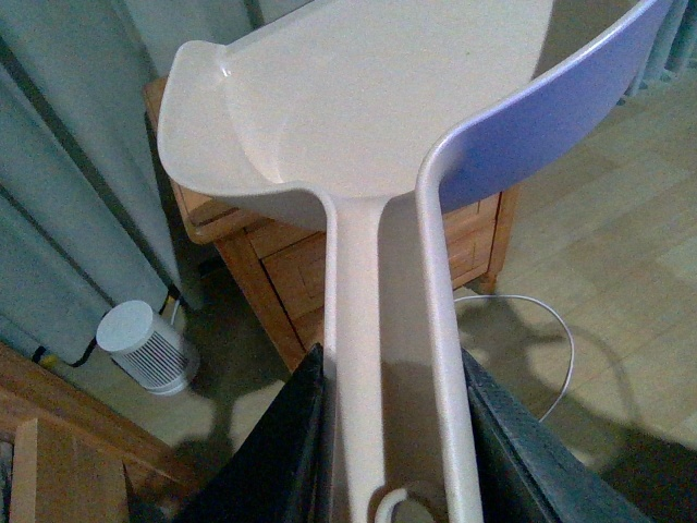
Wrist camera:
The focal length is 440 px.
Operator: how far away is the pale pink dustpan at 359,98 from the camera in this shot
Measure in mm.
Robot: Roughly 225 millimeters from the viewpoint.
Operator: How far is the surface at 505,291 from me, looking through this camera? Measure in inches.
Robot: About 35.6 inches.
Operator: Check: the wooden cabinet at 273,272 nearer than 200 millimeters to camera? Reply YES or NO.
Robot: NO
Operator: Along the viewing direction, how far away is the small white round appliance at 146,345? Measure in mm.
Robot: Depth: 773 millimeters.
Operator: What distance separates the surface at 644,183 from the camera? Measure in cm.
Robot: Maybe 103.9 centimeters.
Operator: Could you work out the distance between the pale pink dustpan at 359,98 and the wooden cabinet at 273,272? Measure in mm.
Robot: ~360 millimeters
